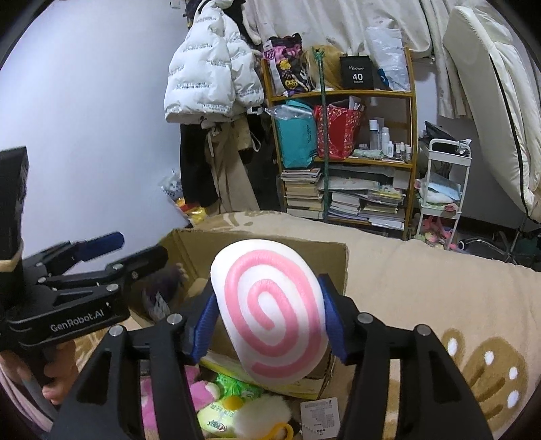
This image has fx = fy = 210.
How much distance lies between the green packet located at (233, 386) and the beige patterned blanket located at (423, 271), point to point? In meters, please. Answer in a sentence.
The actual distance between the green packet located at (233, 386) and the beige patterned blanket located at (423, 271) is close to 0.338 metres.

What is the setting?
A cluttered room indoors

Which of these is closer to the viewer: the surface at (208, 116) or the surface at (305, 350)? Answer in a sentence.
Of the two, the surface at (208, 116) and the surface at (305, 350), the one nearest the camera is the surface at (305, 350).

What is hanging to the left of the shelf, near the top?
A white puffy jacket

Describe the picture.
A black gripper is in front of a pink and white swirled object and an open cardboard box, with a cluttered shelf and hanging clothes behind.

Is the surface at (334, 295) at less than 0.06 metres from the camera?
No

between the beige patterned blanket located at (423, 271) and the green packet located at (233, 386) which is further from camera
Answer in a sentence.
Comparing the green packet located at (233, 386) and the beige patterned blanket located at (423, 271), the more distant object is the beige patterned blanket.

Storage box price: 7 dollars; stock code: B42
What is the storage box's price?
The storage box's price is 7 dollars.

